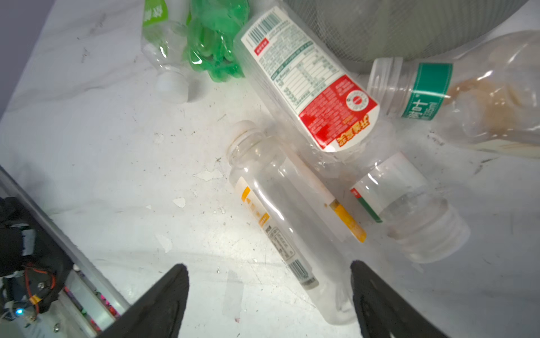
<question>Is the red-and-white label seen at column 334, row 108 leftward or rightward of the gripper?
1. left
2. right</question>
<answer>2.</answer>
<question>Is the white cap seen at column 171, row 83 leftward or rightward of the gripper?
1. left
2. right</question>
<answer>1.</answer>
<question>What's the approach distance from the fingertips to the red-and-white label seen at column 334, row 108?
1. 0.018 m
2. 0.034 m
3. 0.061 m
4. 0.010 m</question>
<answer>3.</answer>
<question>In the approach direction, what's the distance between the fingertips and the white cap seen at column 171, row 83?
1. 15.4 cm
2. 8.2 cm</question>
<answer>1.</answer>
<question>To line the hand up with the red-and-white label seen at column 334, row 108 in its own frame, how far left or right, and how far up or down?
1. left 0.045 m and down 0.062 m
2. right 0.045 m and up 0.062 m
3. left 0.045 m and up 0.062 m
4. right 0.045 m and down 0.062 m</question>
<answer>2.</answer>
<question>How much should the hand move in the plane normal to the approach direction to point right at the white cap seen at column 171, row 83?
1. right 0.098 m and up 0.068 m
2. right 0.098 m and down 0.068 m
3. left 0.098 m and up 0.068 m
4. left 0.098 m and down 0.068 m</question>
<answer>3.</answer>
